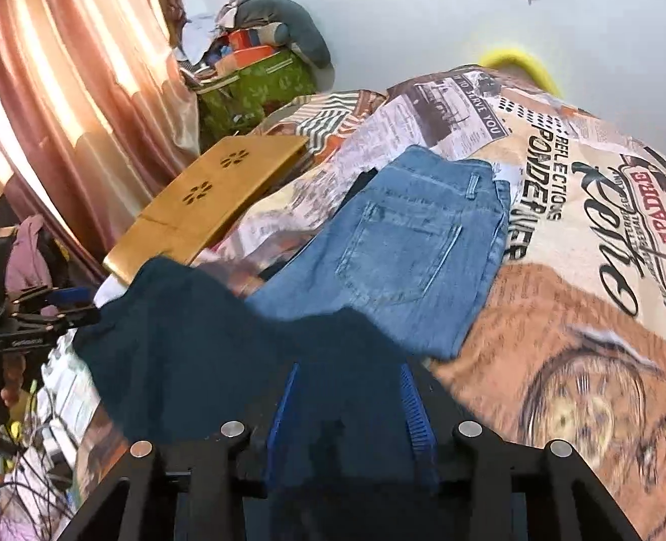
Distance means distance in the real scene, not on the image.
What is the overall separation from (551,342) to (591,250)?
13.9 cm

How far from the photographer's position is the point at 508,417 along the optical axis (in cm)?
17.1

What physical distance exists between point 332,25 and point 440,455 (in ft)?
5.358

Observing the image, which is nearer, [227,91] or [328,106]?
[328,106]

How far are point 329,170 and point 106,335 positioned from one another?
1.422 feet

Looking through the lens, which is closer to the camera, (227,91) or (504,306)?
(504,306)

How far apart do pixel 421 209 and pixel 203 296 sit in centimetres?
26.3

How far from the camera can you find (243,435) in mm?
71

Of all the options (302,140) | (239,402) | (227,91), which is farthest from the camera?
(227,91)

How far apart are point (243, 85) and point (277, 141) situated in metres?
0.732

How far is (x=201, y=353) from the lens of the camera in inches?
10.05

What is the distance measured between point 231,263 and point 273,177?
30.4 centimetres

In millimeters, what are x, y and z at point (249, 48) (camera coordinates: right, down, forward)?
(-397, -1041, 1148)

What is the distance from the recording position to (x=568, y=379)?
0.581ft

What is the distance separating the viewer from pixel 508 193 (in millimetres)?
349

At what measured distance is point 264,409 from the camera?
0.275ft

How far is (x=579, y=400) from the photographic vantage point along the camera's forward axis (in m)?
0.166

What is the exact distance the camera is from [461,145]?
0.439 m

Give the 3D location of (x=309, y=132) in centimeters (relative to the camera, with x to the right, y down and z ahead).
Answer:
(-6.5, -37.0, 77.9)

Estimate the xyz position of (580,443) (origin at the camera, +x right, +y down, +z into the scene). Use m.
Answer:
(0.181, 0.122, 0.148)

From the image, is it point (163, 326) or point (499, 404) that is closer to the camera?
point (499, 404)

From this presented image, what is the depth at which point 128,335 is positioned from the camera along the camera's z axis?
0.928ft

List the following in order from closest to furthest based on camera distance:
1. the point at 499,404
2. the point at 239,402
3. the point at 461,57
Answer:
the point at 499,404, the point at 239,402, the point at 461,57
